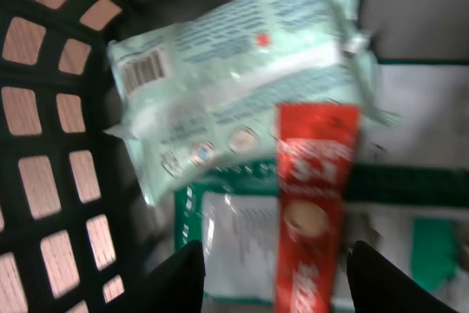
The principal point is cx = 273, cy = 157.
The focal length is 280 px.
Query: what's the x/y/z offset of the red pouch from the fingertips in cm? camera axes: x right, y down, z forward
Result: (1.9, -4.6, 2.0)
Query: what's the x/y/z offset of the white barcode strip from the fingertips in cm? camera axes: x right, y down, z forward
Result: (-5.9, -7.4, 3.3)
